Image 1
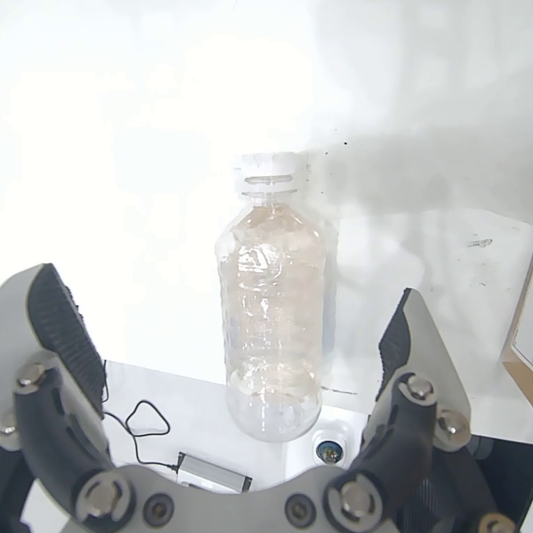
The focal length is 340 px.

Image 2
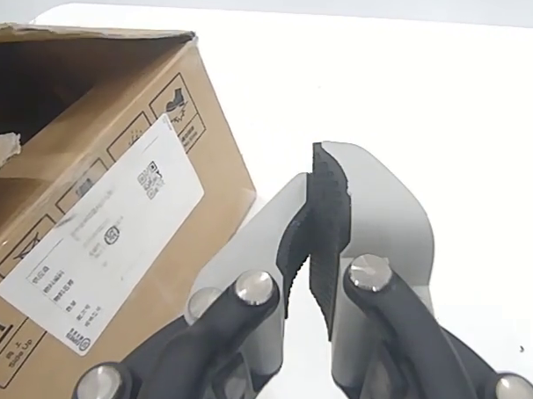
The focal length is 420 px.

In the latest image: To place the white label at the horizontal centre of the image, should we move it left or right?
right
